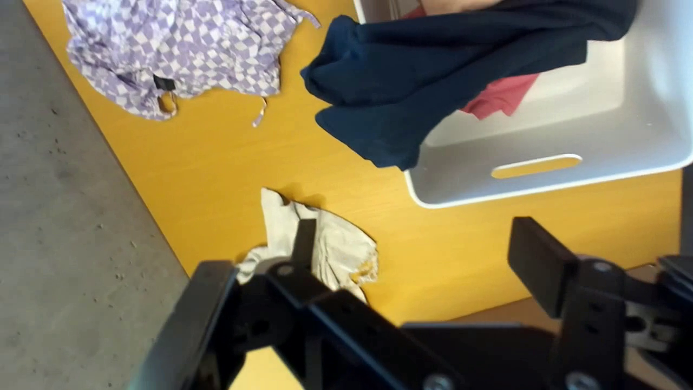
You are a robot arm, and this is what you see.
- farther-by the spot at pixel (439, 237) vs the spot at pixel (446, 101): 29 centimeters
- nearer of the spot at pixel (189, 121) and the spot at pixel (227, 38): the spot at pixel (227, 38)
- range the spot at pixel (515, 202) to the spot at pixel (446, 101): 30 centimeters
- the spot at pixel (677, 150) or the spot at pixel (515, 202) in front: the spot at pixel (677, 150)
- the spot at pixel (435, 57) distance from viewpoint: 41 centimeters
